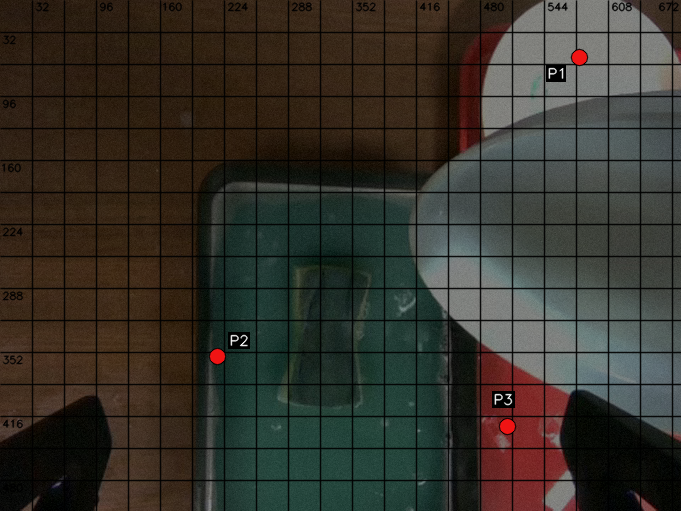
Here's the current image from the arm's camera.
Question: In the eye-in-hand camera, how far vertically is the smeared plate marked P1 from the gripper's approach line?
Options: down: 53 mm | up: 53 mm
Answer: up: 53 mm

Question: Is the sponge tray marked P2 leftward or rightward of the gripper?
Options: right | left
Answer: left

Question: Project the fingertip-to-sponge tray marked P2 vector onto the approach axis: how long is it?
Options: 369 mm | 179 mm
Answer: 179 mm

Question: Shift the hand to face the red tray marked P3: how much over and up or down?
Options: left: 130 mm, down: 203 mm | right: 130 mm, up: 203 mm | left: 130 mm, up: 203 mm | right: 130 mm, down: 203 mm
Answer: right: 130 mm, down: 203 mm

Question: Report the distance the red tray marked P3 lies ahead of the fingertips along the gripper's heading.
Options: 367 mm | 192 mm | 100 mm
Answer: 192 mm

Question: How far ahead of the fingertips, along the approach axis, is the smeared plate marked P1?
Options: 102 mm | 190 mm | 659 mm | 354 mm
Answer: 354 mm

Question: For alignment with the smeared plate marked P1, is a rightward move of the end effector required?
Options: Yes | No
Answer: Yes

